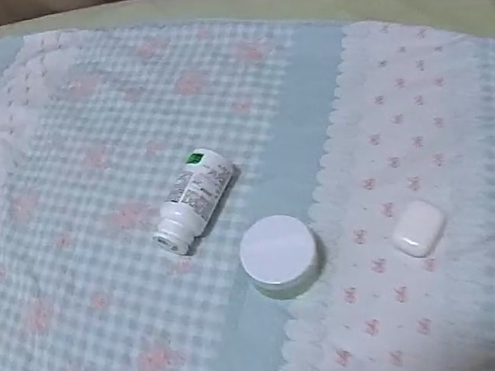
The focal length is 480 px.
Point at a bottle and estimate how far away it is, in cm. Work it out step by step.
Position in the image: (190, 204)
Opposite edges: (167, 248), (216, 153)
Size in pixels = sqrt((216 - 167)^2 + (248 - 153)^2) = 107 px
True size: about 11.0 cm
Distance from the camera = focal length * true size / size in pixels = 480 * 11.0 / 107 = 49.3 cm
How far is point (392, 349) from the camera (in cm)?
41.7
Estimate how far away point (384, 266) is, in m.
0.450
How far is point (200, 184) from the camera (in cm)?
46.8
